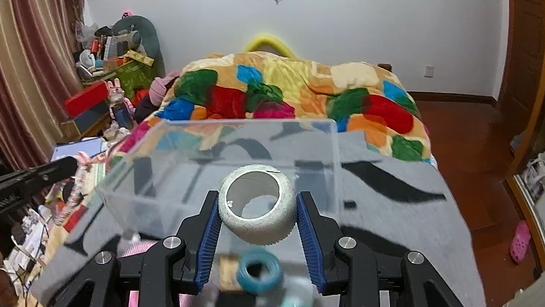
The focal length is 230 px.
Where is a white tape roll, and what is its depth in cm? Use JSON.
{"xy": [249, 182], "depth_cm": 11.8}
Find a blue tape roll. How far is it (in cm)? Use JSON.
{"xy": [254, 285], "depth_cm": 17.2}
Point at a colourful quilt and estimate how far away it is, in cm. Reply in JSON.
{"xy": [363, 97], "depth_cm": 65.2}
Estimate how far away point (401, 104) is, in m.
0.637
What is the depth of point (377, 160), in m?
0.317
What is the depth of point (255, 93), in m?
0.796
